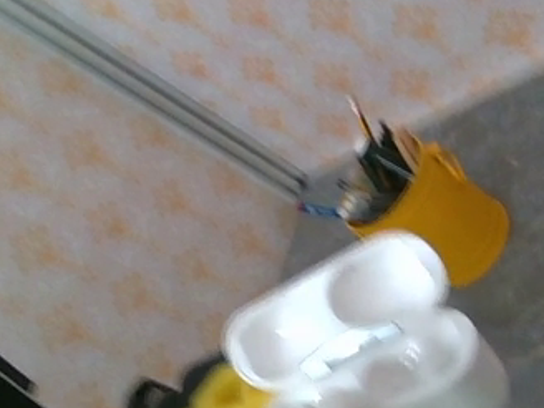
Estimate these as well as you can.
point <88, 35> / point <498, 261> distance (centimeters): 59.0
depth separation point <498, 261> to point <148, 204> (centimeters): 33.2
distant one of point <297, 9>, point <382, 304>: point <297, 9>
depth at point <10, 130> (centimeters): 81.1
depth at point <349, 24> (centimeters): 71.7
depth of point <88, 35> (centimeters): 86.7
